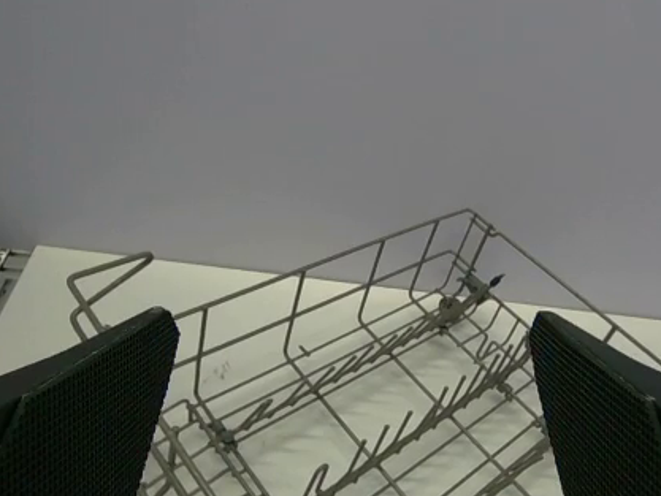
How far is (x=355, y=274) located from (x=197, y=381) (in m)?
0.29

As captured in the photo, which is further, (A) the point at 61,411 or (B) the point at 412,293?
(B) the point at 412,293

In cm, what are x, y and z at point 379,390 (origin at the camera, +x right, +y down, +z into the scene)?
(5.7, 16.2, 70.4)

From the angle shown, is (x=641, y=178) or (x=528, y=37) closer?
(x=528, y=37)

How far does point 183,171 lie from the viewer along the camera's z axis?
0.73 metres

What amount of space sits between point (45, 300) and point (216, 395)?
237mm

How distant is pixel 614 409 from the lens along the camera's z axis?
0.310 ft

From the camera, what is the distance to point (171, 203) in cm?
75.9

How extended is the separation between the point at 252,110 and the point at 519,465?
478 millimetres

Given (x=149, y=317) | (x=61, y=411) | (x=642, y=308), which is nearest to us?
(x=61, y=411)

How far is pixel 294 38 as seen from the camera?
2.101ft

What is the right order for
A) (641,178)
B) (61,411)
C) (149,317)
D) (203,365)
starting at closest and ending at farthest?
1. (61,411)
2. (149,317)
3. (203,365)
4. (641,178)

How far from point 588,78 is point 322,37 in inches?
11.88

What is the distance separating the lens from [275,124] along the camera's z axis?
699 millimetres

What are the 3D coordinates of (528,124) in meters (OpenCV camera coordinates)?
(0.232, -0.145, 0.710)

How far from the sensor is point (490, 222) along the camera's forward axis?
2.623ft

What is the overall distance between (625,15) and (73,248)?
69.7 centimetres

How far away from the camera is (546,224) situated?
0.80 m

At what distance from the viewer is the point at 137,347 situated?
129 millimetres

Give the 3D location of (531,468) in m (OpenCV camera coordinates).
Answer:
(0.220, 0.240, 0.660)

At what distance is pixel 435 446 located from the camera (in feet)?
2.15

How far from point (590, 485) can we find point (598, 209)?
75.7 centimetres

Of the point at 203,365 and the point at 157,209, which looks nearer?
the point at 203,365
